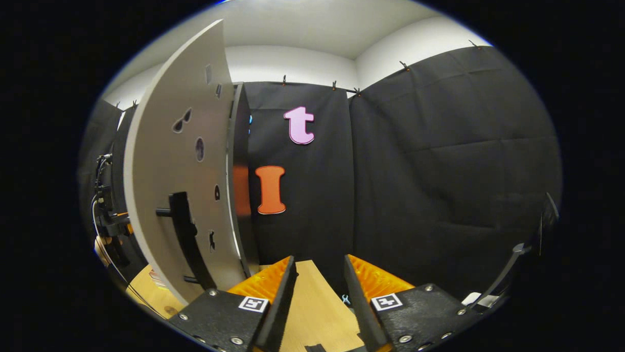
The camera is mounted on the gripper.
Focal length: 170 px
Estimate how far from the lens the wooden table at pixel (x=311, y=307) is. I need it in meters. Digits only.
0.467
Find the distance between pixel (x=354, y=131) and the wooden table at pixel (x=311, y=307). I need it in meters. Digits only.
1.276
how far between pixel (x=347, y=162) and pixel (x=217, y=231)
I need it in meters. Digits only.
0.967
Depth to pixel (x=433, y=152), please. I need it in meters. Digits only.
0.606
For this image, determine the depth of pixel (x=347, y=162). I need it in meters. Digits only.
1.124
I'd like the distance from the camera to pixel (x=354, y=131). I need it in meters. Digits only.
1.195
Quick one: depth of pixel (x=321, y=65)? I need it in meters. Digits only.
1.639
